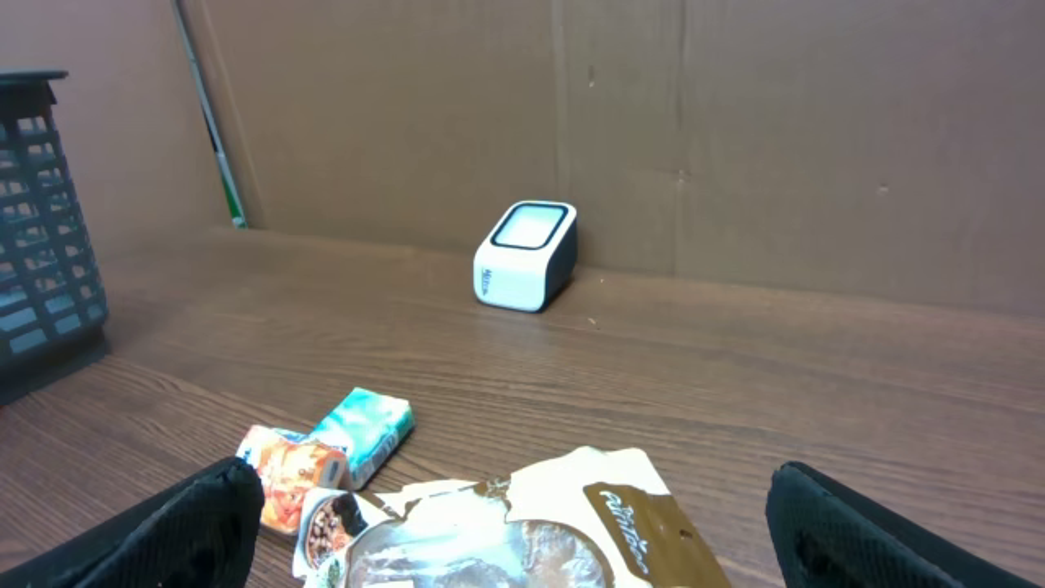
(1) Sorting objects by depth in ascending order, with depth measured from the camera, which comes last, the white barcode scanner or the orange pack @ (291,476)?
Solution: The white barcode scanner
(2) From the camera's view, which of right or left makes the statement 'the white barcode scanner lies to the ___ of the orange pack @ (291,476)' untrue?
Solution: Left
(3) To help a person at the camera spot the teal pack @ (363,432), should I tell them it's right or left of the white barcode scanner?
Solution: Left
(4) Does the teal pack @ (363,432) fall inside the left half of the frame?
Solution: Yes
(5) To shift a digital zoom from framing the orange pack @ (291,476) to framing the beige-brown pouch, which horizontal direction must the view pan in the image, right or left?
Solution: Right
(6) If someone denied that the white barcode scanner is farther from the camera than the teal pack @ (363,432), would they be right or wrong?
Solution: Wrong
